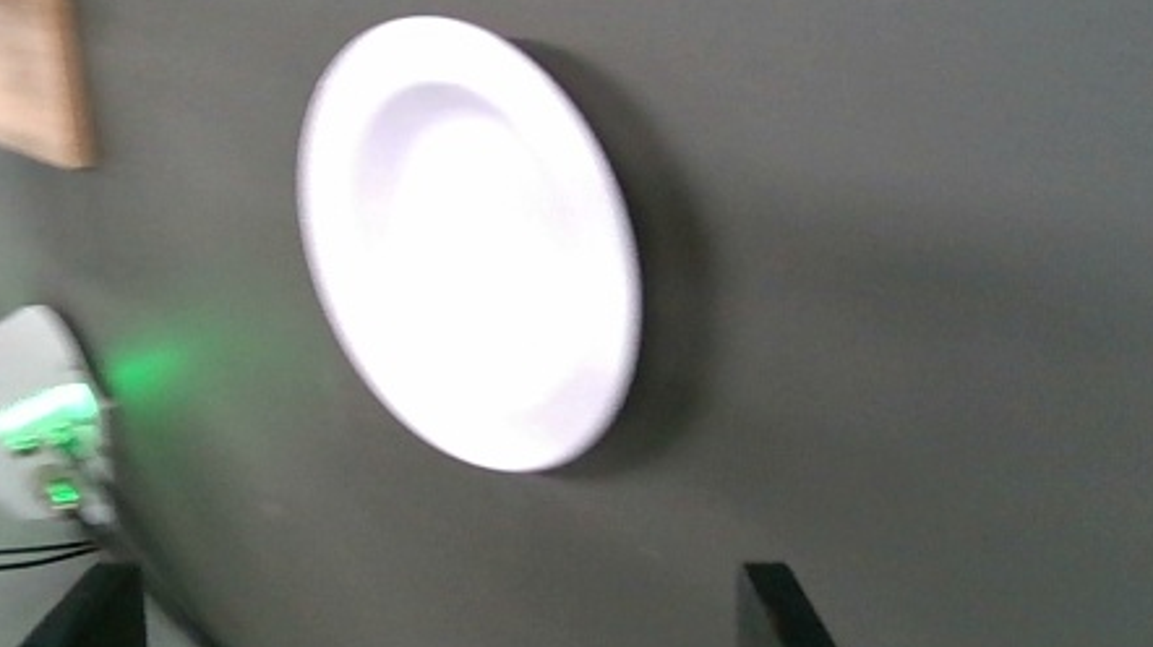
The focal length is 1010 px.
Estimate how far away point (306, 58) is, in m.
0.57
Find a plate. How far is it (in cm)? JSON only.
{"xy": [468, 241], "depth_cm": 49.8}
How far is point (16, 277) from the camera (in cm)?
100.8
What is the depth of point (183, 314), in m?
0.77
